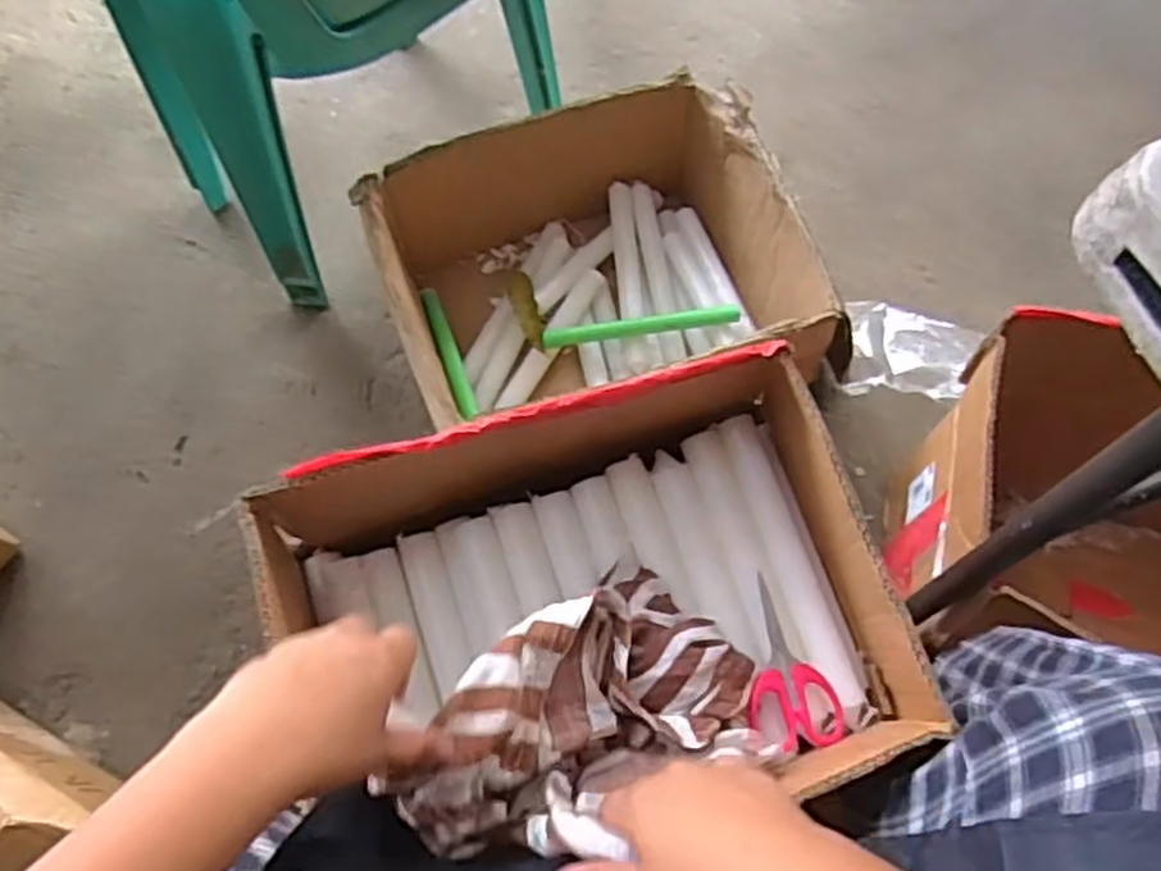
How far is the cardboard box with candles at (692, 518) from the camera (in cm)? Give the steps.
Edge pixels: (263, 634), (849, 477)
Actual size ≈ 38.5 cm
Size in pixels = sqrt((849 - 263)^2 + (634 - 477)^2) = 607 px
Focal length ≈ 880 px
Depth = focal length * actual size / size in pixels = 880 * 38.5 / 607 = 55.8 cm
